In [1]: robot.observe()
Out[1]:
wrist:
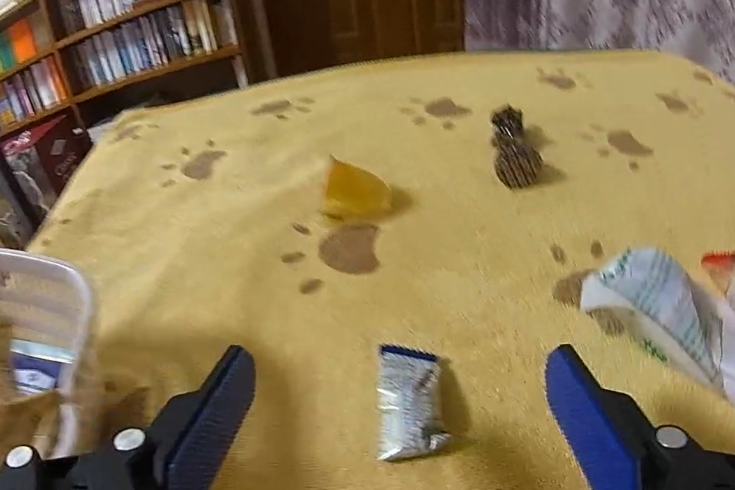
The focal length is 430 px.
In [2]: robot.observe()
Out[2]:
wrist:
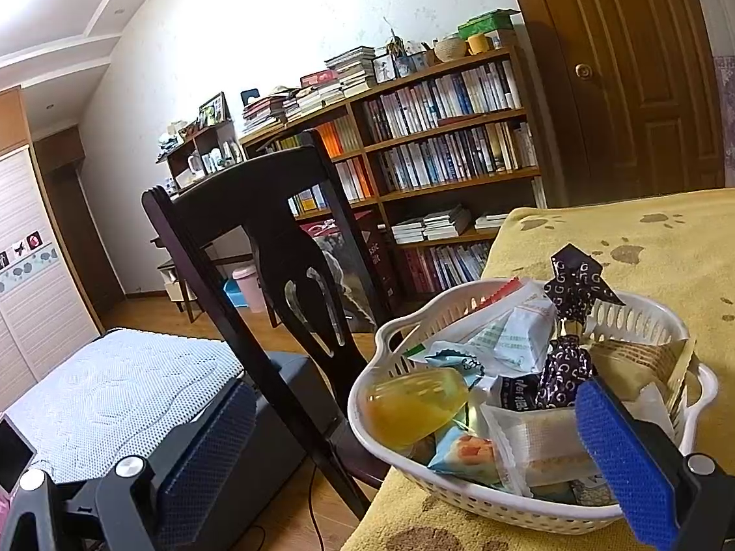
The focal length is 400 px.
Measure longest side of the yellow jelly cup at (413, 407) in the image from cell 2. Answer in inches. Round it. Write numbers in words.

two inches

